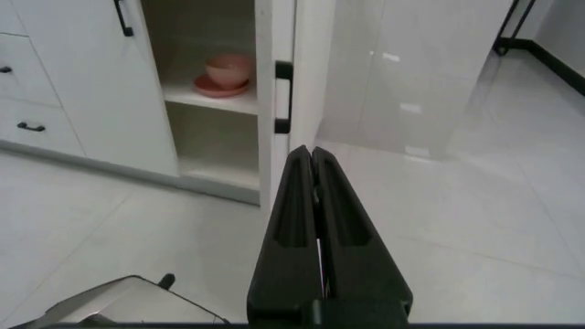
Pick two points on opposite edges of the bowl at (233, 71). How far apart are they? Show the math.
Actual span ≈ 12.5 cm
Edge pixels: (207, 71), (249, 71)
Apparent span = 249 − 207 = 42 px
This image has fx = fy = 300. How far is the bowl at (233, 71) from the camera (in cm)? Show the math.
Depth = focal length × actual span ÷ apparent span = 300 × 12.5 ÷ 42 = 89.3 cm
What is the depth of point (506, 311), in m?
0.84
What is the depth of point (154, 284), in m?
0.59
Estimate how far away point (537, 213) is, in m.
1.14
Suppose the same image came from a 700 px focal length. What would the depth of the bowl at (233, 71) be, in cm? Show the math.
Depth = focal length × actual span ÷ apparent span = 700 × 12.5 ÷ 42 = 208.3 cm
